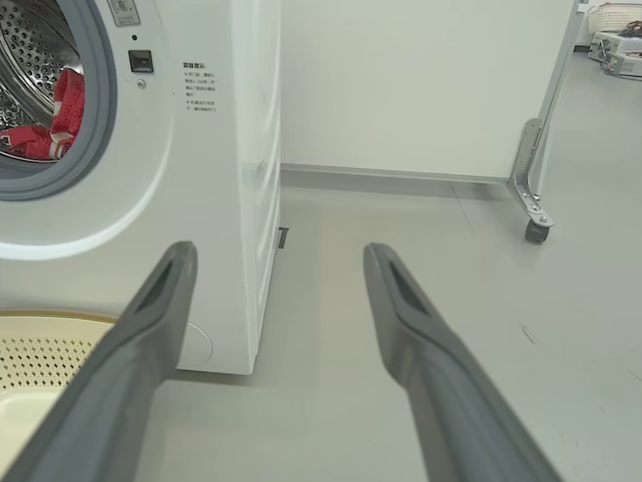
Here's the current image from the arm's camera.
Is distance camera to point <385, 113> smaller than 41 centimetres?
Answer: no
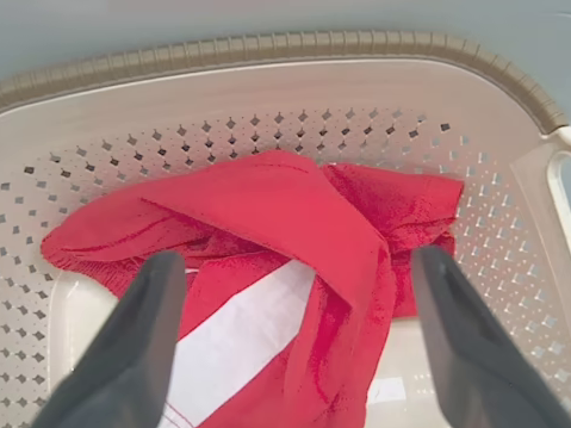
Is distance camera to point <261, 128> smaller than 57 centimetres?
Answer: yes
